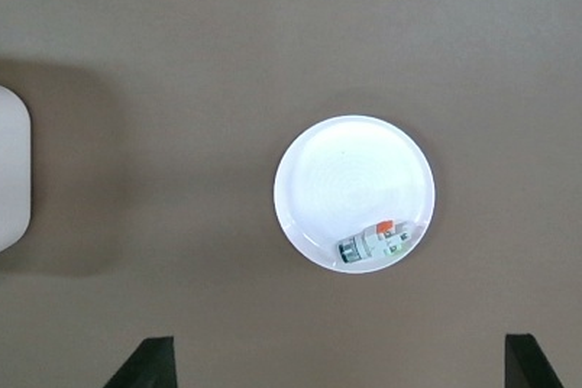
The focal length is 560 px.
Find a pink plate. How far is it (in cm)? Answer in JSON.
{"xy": [345, 175], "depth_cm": 65.1}
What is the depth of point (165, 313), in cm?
68.3
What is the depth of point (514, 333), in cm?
67.6
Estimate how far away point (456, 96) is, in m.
0.643
